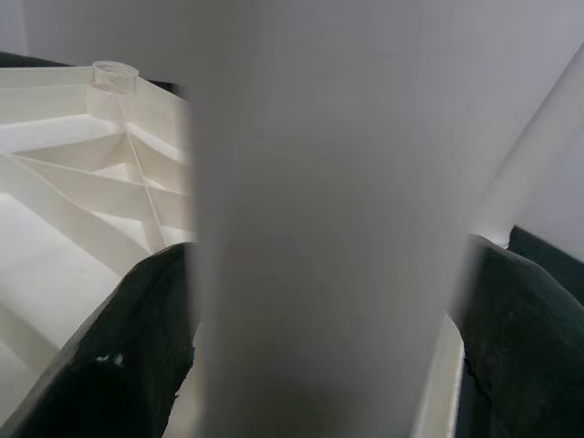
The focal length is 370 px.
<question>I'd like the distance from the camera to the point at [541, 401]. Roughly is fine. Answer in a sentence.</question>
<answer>The point at [541, 401] lies at roughly 6 cm from the camera.</answer>
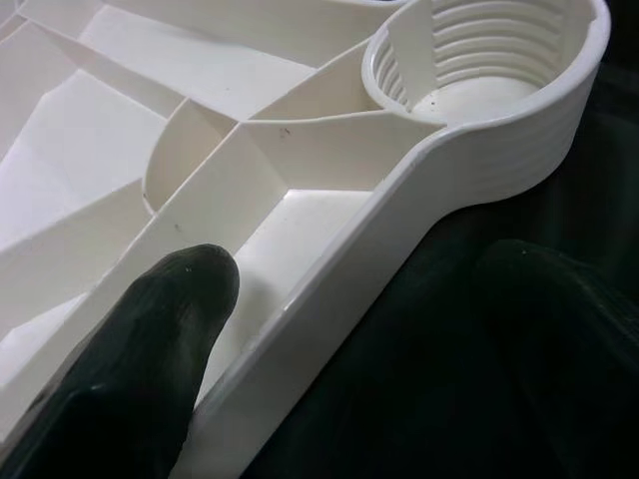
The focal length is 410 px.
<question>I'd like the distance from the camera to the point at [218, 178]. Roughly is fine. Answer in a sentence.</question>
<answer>The point at [218, 178] lies at roughly 13 cm from the camera.</answer>
